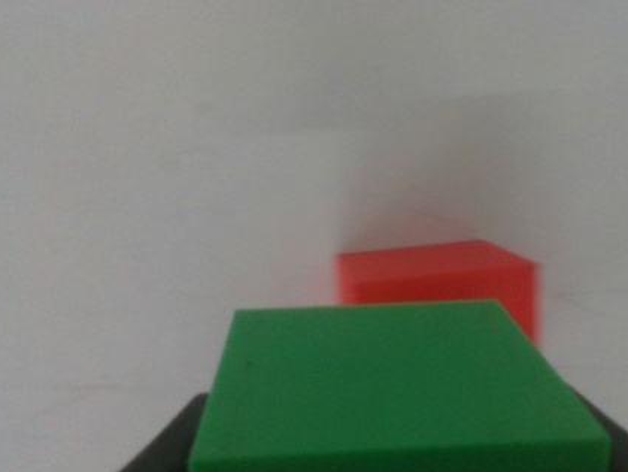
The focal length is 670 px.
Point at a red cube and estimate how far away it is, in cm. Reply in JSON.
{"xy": [451, 277], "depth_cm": 19.0}
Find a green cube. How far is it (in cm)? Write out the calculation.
Position in the image: (399, 424)
Opposite edges: (202, 418), (592, 418)
Apparent size = 592 - 202 = 390 px
Actual size ≈ 5.8 cm
Depth = focal length * actual size / apparent size = 670 * 5.8 / 390 = 10.0 cm
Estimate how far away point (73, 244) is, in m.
0.212
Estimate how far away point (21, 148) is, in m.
0.205
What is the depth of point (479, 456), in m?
0.089
